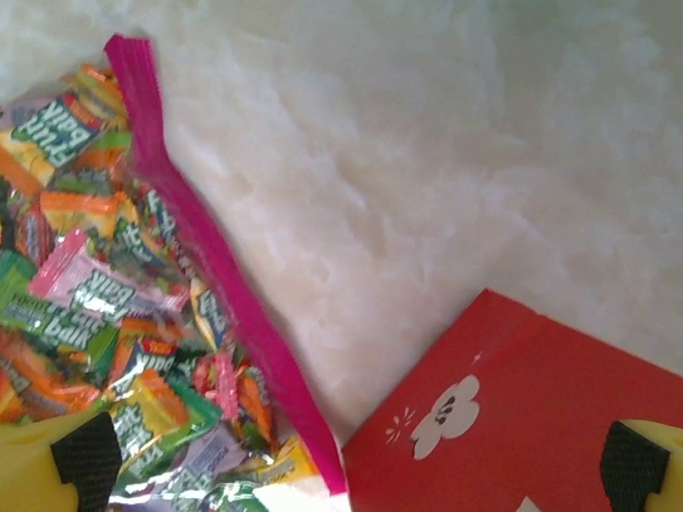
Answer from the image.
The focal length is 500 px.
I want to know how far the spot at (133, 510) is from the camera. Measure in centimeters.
Approximately 19.2 cm
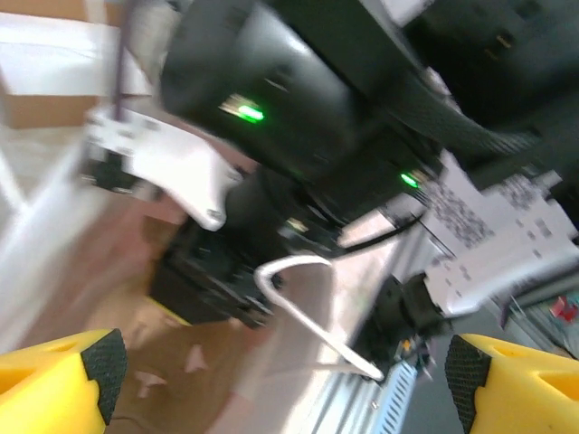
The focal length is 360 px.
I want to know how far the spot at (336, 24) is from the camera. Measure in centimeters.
Approximately 9.5 cm
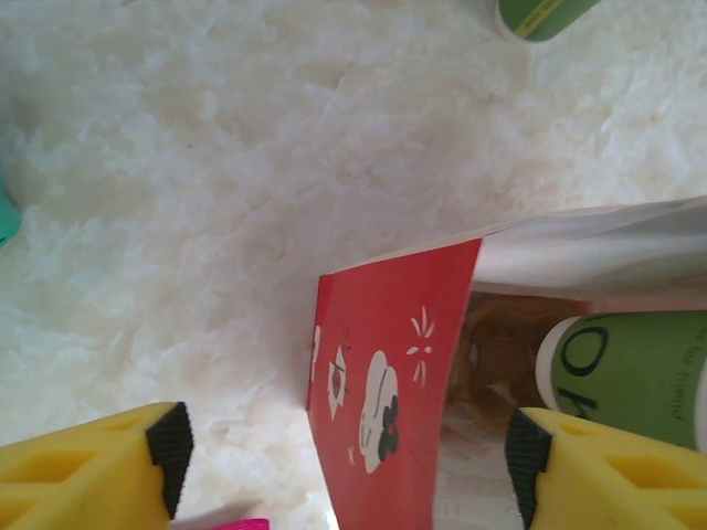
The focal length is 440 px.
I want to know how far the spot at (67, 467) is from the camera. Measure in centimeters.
Approximately 7.3 cm
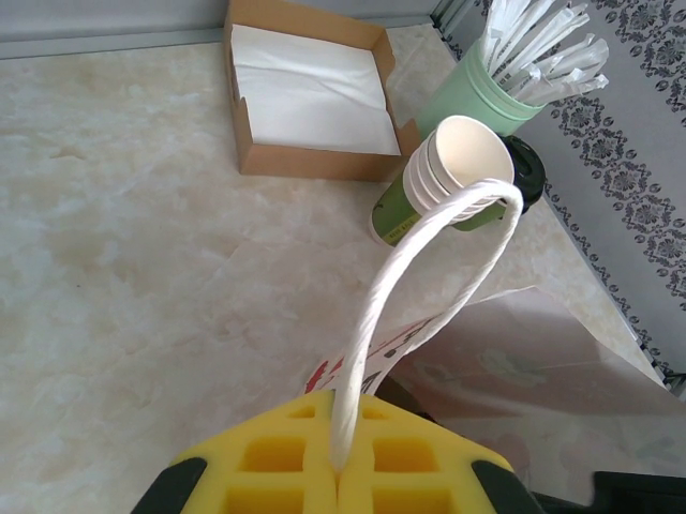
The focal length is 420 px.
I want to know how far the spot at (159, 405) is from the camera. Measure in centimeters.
Approximately 34.6 cm
